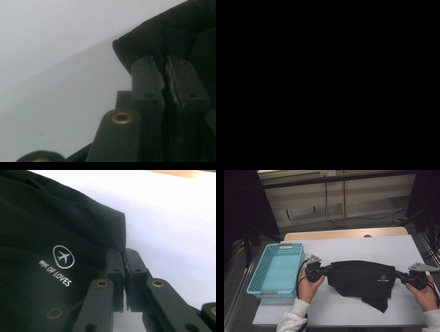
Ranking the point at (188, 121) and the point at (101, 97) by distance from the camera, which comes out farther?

point at (101, 97)

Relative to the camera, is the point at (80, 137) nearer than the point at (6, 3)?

yes

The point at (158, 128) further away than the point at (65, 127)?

no

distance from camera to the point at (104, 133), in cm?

6.7

